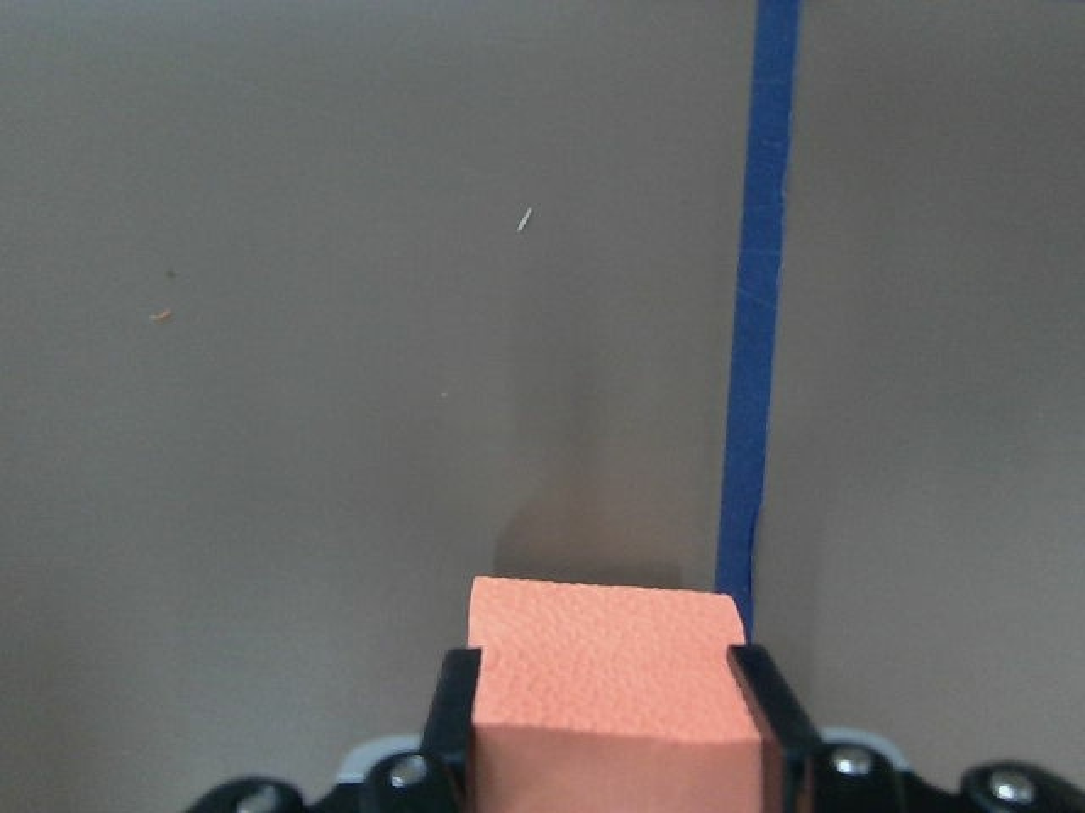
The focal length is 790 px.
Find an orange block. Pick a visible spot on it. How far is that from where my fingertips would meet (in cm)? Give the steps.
Where the fingertips would meet: pixel (603, 690), depth ~ 16.0 cm
Orange block: pixel (612, 710), depth ~ 13.1 cm
Forward = object depth - fingertip depth = 13.1 - 16.0 = -2.9 cm
Right of the fingertips ~ -0.1 cm
Down from the fingertips ~ -0.7 cm
Straight-line distance = sqrt(forward**2 + right**2 + down**2) = sqrt((-2.9)**2 + (-0.1)**2 + (-0.7)**2) = 3.0 cm
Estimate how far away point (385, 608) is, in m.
0.193
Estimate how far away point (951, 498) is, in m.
0.190
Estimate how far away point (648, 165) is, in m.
0.182
